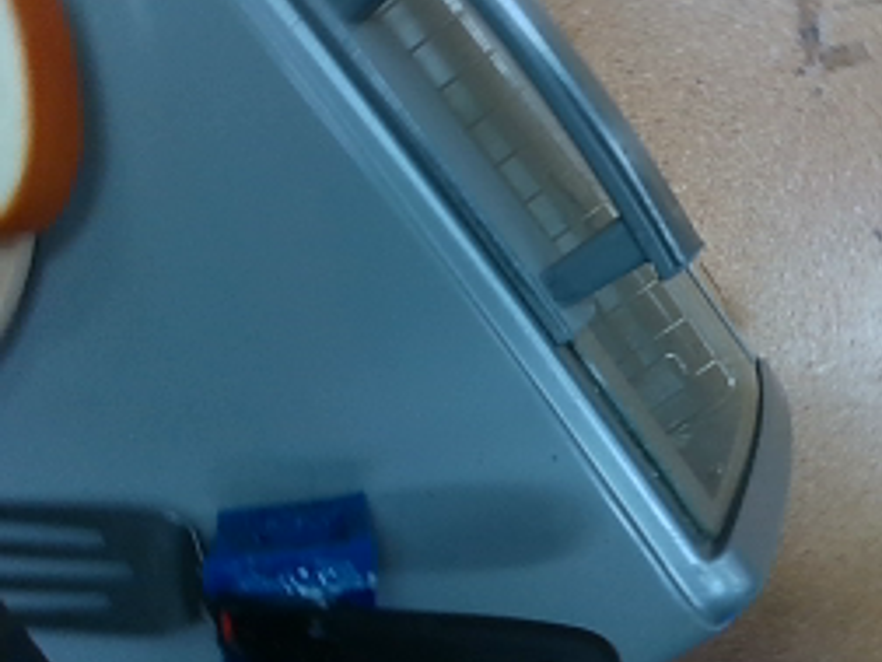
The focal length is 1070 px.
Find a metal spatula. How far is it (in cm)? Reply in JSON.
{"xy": [113, 569], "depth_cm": 31.9}
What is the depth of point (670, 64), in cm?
52.9
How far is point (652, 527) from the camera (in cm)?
30.8
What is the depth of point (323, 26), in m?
0.298
